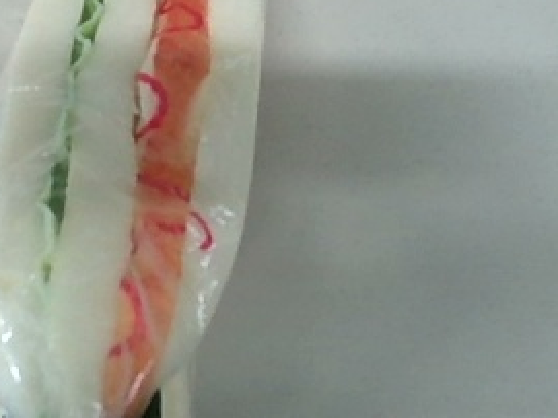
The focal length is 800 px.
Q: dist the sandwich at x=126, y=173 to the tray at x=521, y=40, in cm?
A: 14
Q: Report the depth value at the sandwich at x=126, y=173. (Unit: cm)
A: 13
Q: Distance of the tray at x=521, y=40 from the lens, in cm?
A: 23
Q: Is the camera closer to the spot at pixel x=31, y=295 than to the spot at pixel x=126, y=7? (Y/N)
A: Y
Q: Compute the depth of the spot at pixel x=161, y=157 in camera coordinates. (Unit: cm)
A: 14
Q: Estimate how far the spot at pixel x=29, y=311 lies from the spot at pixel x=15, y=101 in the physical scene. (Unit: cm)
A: 4
